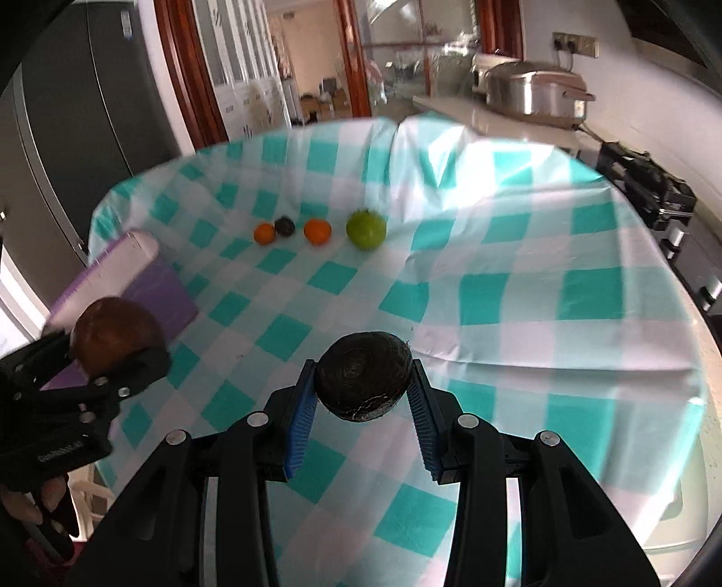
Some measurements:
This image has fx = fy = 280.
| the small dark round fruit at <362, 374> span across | 0.04 m |
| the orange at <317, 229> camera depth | 0.43 m |
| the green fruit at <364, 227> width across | 0.06 m |
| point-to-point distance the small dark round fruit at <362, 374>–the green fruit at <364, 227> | 0.32 m |
